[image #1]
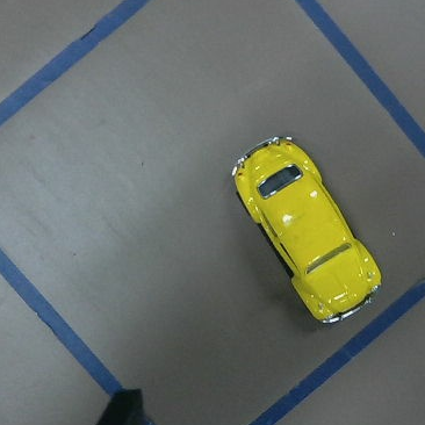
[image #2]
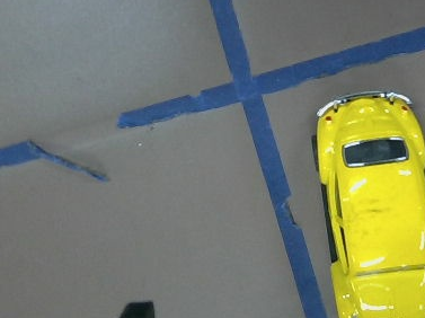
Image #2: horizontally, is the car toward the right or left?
right
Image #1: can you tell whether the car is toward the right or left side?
right
